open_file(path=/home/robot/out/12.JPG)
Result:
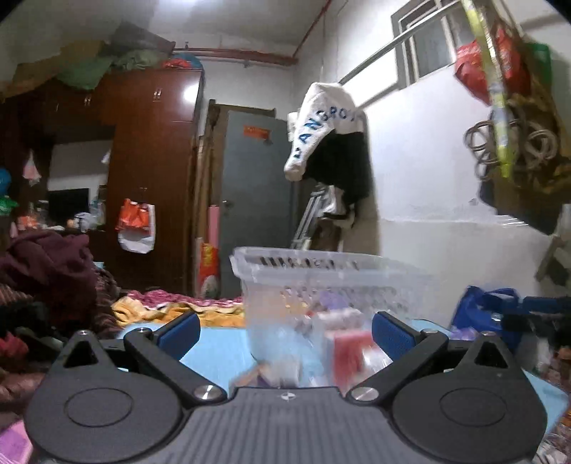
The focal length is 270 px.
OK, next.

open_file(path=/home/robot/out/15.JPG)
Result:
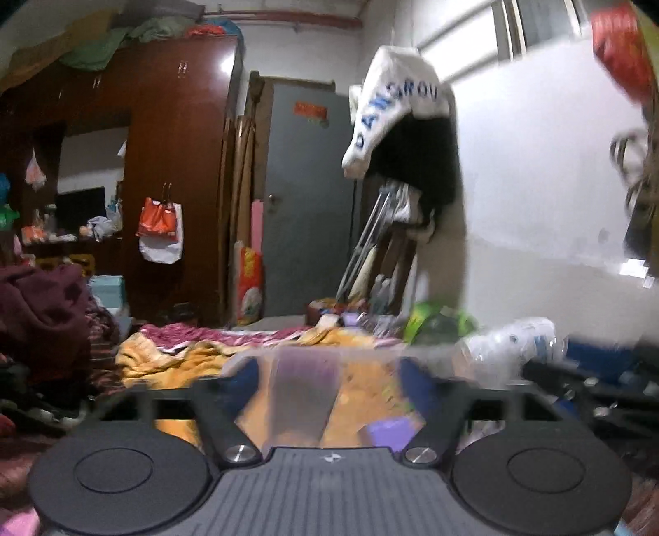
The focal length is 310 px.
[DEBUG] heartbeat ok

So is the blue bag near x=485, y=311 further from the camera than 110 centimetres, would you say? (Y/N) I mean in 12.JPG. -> N
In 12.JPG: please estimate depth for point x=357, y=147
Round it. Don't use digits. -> One hundred thirty-eight centimetres
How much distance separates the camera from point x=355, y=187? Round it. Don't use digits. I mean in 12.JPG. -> One hundred thirty-six centimetres
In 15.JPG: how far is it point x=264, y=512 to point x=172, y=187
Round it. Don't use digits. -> Two hundred thirty-two centimetres
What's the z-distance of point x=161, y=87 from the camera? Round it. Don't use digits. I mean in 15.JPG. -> One hundred sixty-five centimetres
